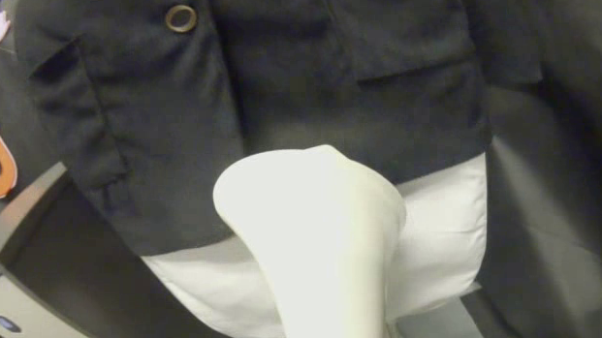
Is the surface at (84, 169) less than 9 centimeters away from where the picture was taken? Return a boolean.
false
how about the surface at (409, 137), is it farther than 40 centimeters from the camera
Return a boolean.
false
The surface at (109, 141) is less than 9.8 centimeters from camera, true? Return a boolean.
false
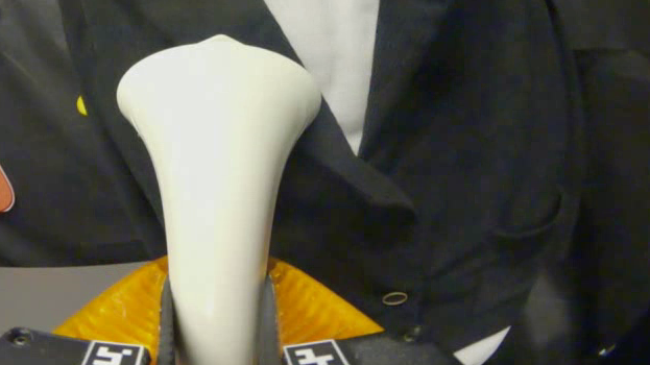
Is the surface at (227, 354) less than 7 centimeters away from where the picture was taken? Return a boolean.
false
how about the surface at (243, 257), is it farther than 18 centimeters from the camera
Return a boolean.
false
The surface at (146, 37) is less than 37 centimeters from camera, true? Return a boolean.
true
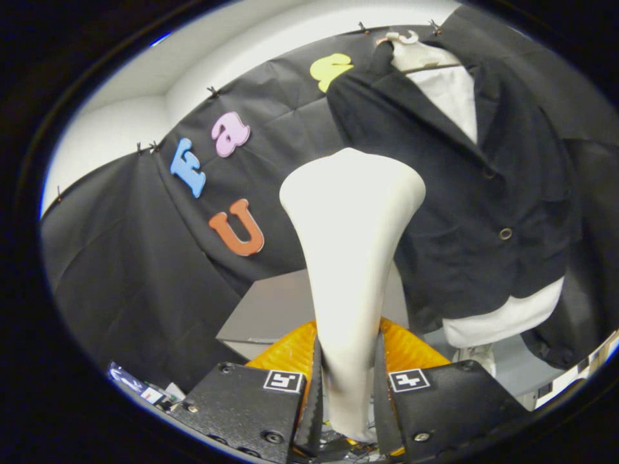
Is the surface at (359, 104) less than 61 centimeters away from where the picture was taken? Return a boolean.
true
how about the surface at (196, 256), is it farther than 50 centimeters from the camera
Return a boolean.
true
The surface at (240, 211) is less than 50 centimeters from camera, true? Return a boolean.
false
